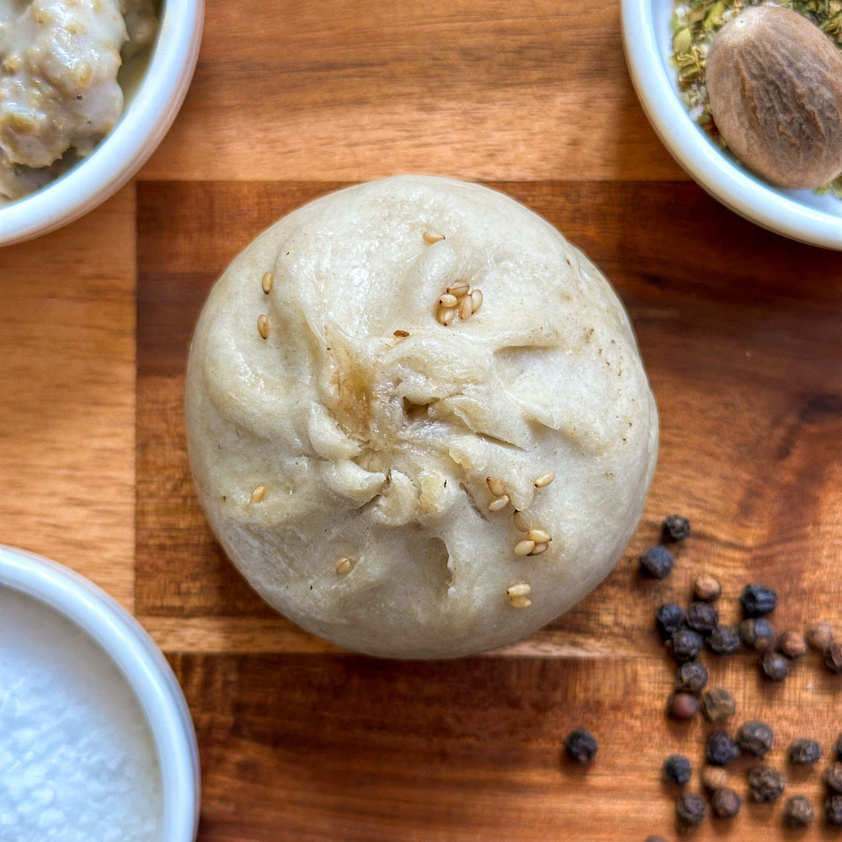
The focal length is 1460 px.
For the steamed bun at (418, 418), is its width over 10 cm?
No
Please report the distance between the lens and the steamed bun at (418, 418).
~0.195 m
